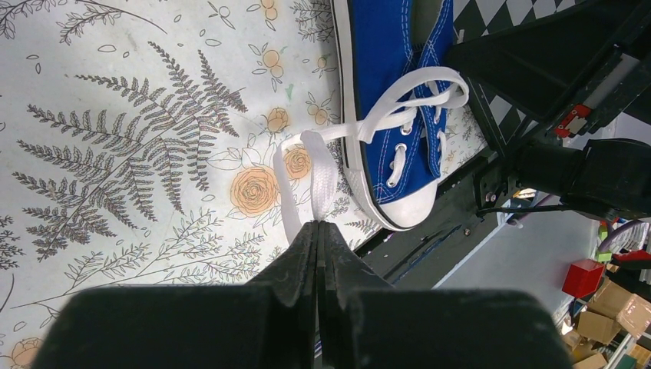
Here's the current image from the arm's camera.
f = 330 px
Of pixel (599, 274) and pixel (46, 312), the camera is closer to pixel (46, 312).
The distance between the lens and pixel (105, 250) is 8.4 inches.
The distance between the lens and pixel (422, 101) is 9.1 inches.
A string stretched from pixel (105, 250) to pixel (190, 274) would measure 2.4 inches.
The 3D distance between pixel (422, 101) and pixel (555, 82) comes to 3.1 inches.
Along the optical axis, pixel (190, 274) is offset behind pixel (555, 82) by 2.0 inches.
